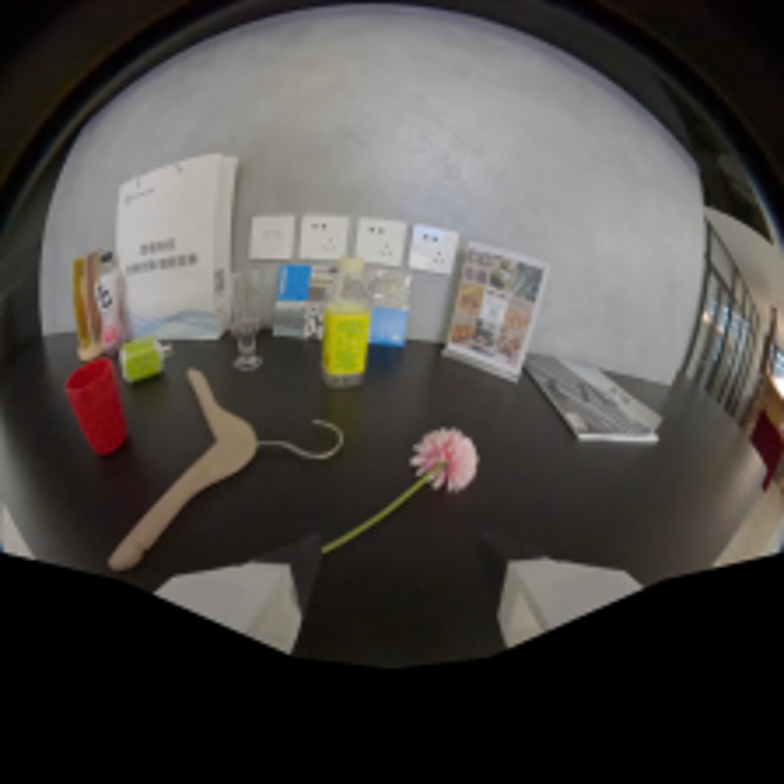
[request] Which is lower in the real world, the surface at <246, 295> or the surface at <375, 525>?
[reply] The surface at <375, 525>.
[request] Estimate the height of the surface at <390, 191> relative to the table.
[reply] Approx. 11.2 in.
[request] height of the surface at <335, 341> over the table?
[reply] Approx. 2.7 in.
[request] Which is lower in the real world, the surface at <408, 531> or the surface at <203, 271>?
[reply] The surface at <408, 531>.
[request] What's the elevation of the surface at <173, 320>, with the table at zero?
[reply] Approx. 1.7 in.
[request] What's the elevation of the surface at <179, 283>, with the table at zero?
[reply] Approx. 4.5 in.
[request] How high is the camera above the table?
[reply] Approx. 8.3 in.
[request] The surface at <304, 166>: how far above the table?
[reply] Approx. 12.8 in.
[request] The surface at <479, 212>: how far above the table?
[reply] Approx. 10.8 in.
